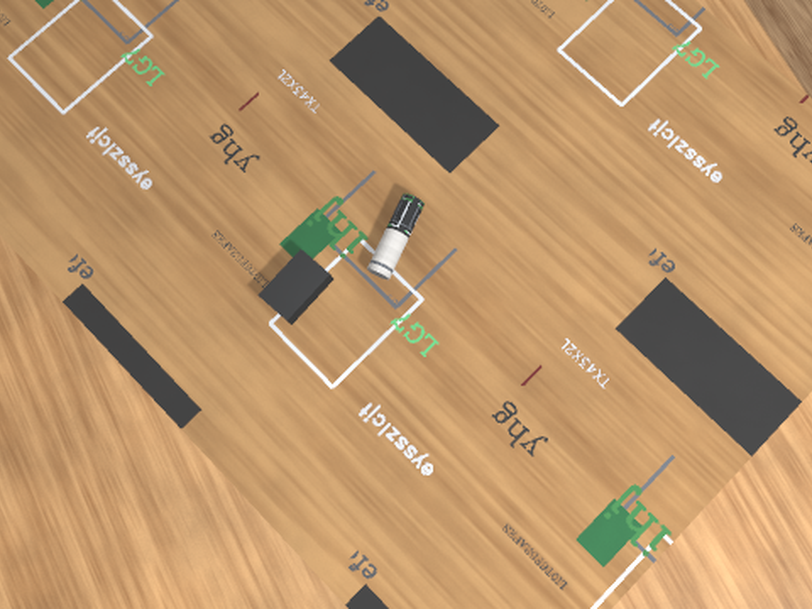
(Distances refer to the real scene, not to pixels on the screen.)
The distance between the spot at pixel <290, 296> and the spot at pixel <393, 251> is 0.06 m.
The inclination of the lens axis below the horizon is 75 deg.
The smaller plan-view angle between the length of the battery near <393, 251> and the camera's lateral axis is 65 deg.
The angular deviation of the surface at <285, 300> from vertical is 89 deg.
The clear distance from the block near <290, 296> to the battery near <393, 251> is 0.02 m.
